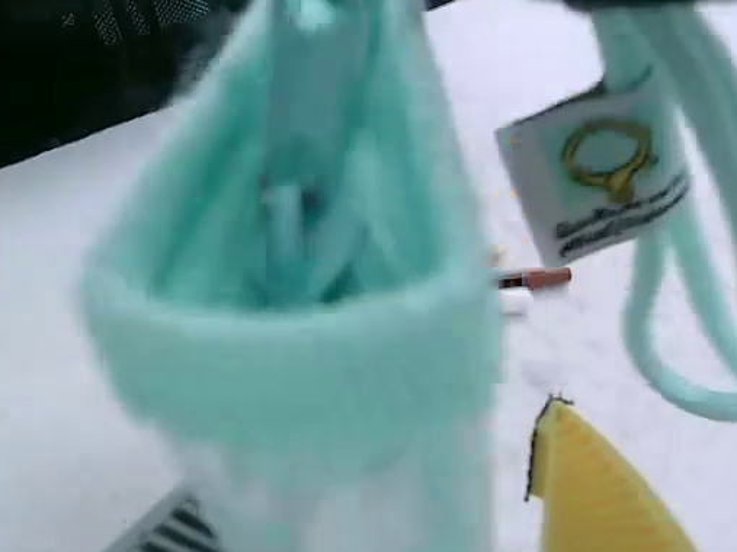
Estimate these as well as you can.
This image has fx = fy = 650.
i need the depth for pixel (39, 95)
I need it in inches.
22.2

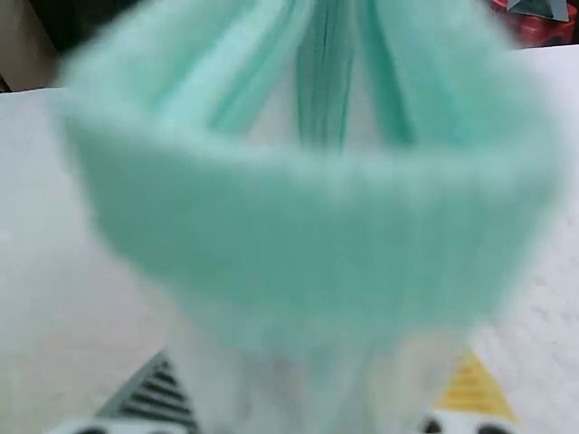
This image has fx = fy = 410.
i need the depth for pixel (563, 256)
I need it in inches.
11.1

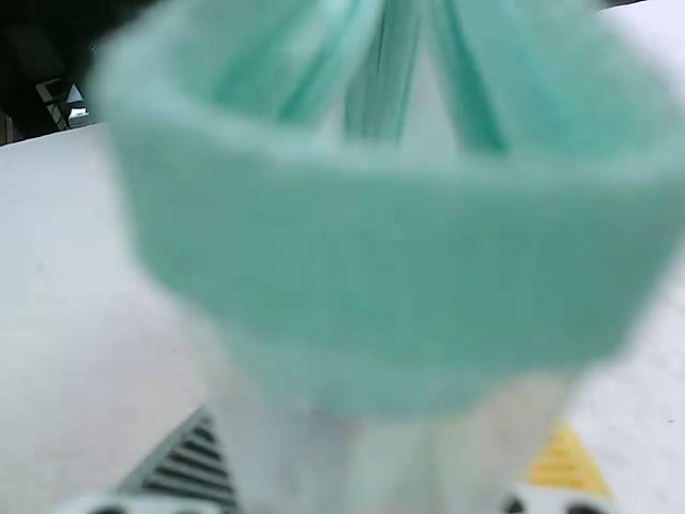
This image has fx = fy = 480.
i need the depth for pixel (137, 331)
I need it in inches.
10.8

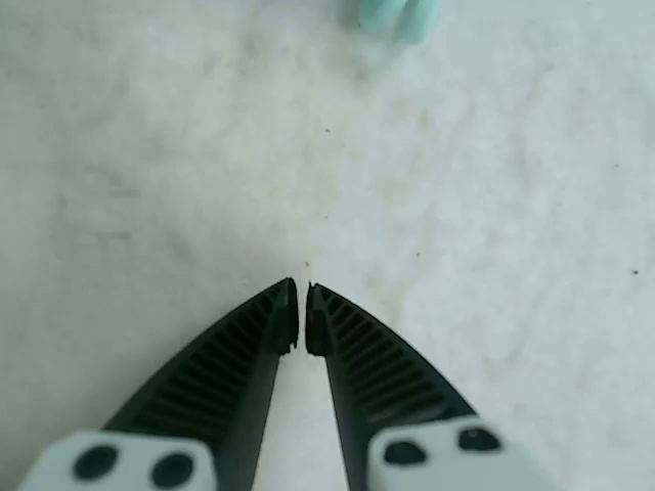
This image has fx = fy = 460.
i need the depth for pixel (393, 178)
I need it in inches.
7.1

